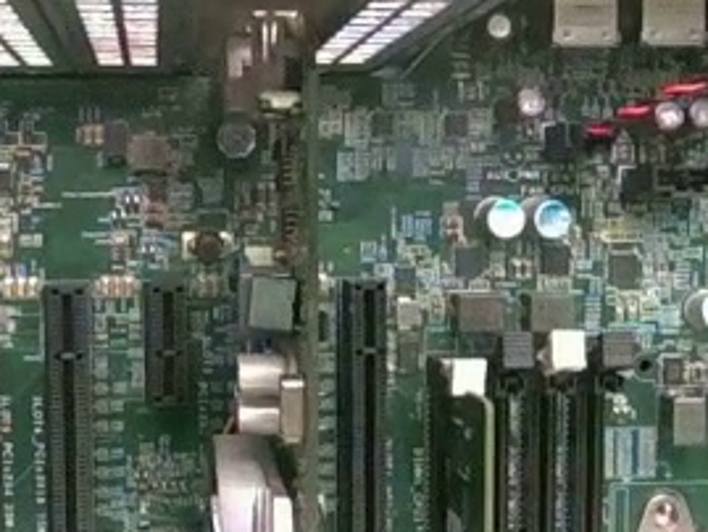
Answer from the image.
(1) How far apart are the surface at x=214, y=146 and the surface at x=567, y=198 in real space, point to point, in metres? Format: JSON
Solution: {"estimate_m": 0.076}
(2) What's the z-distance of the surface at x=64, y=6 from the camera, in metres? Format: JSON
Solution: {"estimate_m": 0.139}
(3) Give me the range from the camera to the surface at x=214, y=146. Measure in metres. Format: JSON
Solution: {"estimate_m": 0.216}
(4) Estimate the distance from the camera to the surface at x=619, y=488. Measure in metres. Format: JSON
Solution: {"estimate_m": 0.236}
